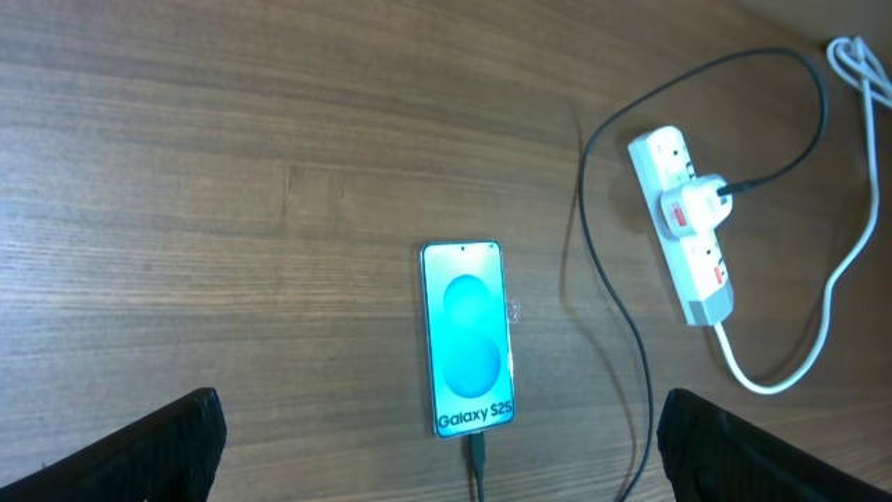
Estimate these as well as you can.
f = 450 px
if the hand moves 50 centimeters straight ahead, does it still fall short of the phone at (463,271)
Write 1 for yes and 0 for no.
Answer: 0
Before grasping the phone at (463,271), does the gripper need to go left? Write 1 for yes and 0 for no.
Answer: 0
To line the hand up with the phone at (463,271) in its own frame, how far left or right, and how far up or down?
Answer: right: 1.2 centimeters; down: 9.8 centimeters
